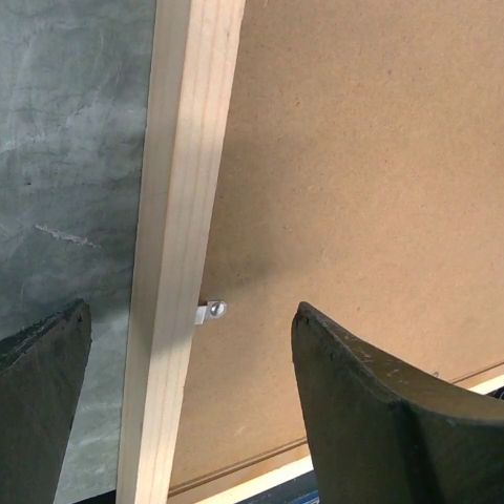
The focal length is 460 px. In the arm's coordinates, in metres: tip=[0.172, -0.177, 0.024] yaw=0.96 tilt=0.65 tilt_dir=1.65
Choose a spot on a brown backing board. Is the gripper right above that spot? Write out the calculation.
Brown backing board: pixel (439, 120)
Going straight down, the gripper lands at: (187, 305)
Gap right in the picture ~ 0.118 m
Gap up in the picture ~ 0.048 m
Picture right, in the arm's axes = (cos(yaw), sin(yaw)) = (cos(0.96), sin(0.96)) = (0.574, 0.819)
Picture up, in the arm's axes = (-sin(yaw), cos(yaw)) = (-0.819, 0.574)
Move = gap right * picture right + gap up * picture up = 0.118 * (0.574, 0.819) + 0.048 * (-0.819, 0.574) = (0.028, 0.124) m
Goal = tip + move = (0.172, -0.177) + (0.028, 0.124) = (0.200, -0.053) m
Distance to move = sqrt(0.028**2 + 0.124**2) = 0.127 m
Lined up (within 0.02 m)? 0.127 >= 0.02, so no
